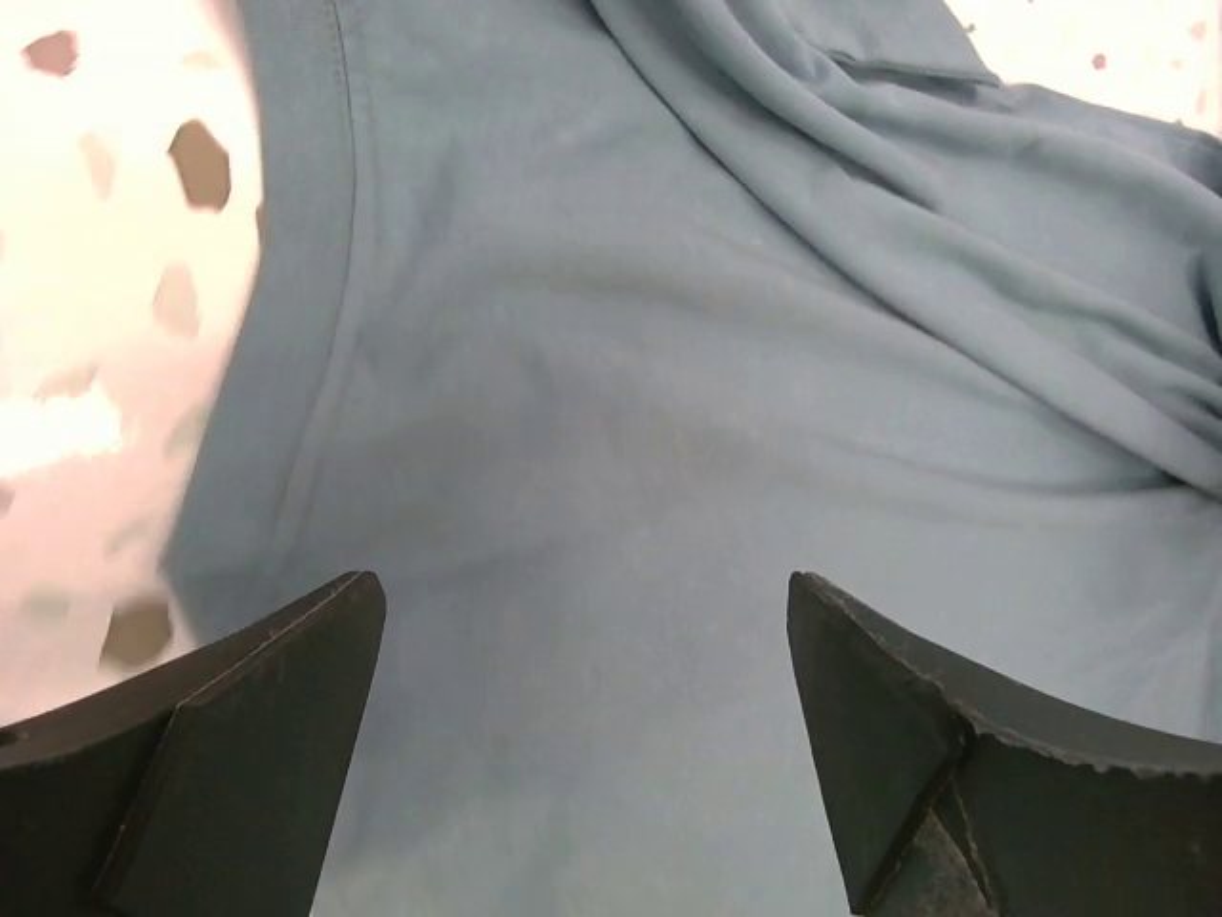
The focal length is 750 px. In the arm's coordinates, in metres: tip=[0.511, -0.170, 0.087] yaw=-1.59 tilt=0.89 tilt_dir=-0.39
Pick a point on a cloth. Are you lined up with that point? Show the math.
Cloth: at (669, 306)
Where the gripper would land, going straight down: (488, 542)
Gap right in the image ≈ 0.058 m
Gap up in the image ≈ 0.071 m
Image right, in the arm's axes = (cos(yaw), sin(yaw)) = (cos(-1.59), sin(-1.59)) = (-0.019, -1.000)
Image up, in the arm's axes = (-sin(yaw), cos(yaw)) = (1.000, -0.019)
Move = gap right * image right + gap up * image up = 0.058 * (-0.019, -1.000) + 0.071 * (1.000, -0.019) = (0.070, -0.059) m
Target = tip + move = (0.511, -0.170) + (0.070, -0.059) = (0.581, -0.229) m
Length of the move = sqrt(0.070^2 + (-0.059)^2) = 0.092 m
Lined up (within 0.02 m)? 0.092 >= 0.02, so no
